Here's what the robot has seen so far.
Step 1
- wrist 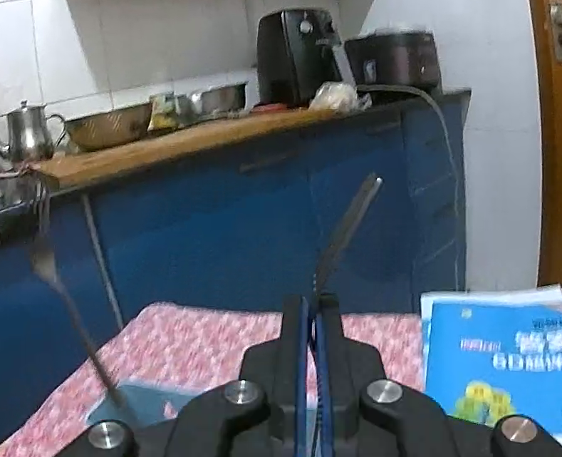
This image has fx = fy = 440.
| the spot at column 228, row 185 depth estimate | 806 mm. |
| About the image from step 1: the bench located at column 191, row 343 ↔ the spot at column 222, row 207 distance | 331 mm. |
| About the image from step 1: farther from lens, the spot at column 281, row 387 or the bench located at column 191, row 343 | The bench located at column 191, row 343. |
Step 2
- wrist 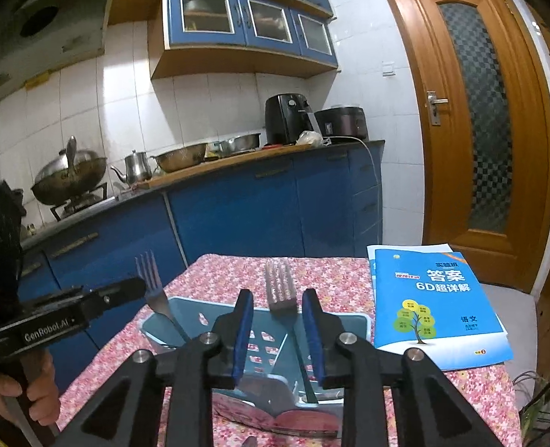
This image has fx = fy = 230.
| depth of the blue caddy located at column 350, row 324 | 152 mm. |
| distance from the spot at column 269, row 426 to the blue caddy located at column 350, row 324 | 121 mm. |
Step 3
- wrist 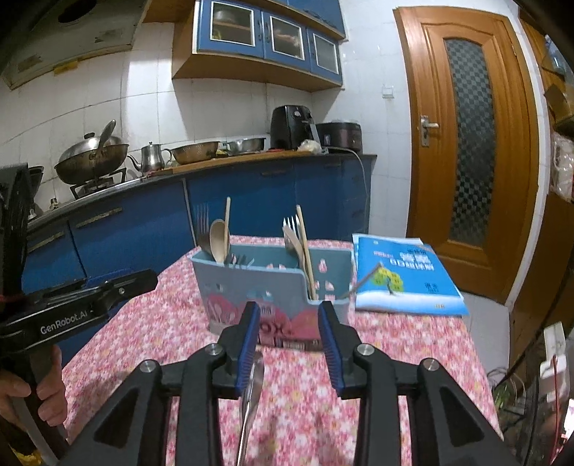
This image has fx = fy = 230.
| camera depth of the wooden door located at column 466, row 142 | 883 mm. |
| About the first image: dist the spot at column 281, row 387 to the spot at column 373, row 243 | 1074 mm. |
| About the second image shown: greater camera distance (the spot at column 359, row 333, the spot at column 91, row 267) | The spot at column 91, row 267. |
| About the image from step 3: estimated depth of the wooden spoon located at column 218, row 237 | 289 mm. |
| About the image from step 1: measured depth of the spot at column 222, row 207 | 807 mm. |
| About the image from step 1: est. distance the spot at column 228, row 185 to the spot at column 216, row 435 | 748 mm. |
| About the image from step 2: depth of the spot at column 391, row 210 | 1356 mm. |
